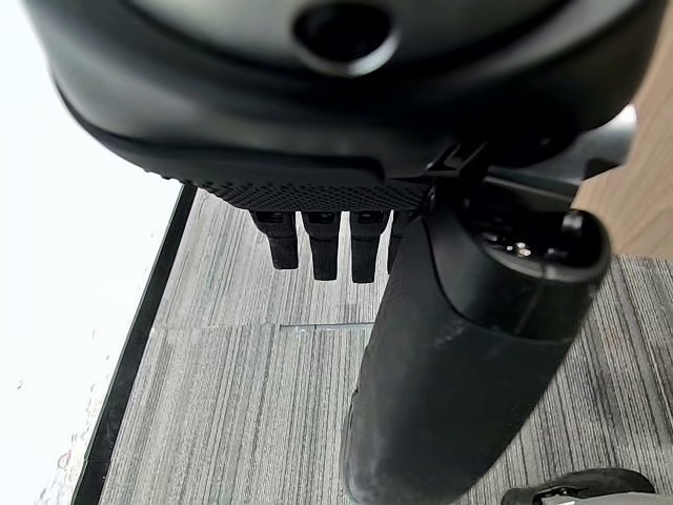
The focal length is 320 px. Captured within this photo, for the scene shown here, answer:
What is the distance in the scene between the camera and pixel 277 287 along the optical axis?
601 millimetres

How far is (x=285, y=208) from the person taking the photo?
8.7 cm

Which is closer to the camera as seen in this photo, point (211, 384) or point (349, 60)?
point (349, 60)

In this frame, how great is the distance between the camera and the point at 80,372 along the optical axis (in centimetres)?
49.8

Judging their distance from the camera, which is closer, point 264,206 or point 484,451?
point 484,451

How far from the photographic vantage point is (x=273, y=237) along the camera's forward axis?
13.7 cm

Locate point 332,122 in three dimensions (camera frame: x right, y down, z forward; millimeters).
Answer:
(-3, -22, 49)

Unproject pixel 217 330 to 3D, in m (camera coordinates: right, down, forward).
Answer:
(-0.244, 0.122, 0.581)

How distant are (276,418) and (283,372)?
6.7 centimetres

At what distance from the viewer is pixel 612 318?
0.457 meters

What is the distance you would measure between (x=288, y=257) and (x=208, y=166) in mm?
99

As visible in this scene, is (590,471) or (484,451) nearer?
(484,451)

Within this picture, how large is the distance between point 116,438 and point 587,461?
687 mm

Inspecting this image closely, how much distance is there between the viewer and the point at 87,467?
1.580 feet

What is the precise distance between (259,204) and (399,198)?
0.120ft

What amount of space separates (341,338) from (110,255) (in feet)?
1.404

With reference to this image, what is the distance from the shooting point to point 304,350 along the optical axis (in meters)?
0.533

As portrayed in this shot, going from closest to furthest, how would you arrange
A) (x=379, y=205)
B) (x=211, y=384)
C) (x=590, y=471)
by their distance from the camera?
(x=379, y=205)
(x=590, y=471)
(x=211, y=384)

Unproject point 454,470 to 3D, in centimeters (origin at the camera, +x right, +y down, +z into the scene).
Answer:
(2.1, 4.1, 6.4)

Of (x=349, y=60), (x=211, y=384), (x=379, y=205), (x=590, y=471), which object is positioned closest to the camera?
(x=349, y=60)

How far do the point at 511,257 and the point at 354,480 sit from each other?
2.81 inches

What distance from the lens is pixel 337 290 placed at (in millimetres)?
570

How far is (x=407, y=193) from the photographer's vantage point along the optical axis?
0.069 meters
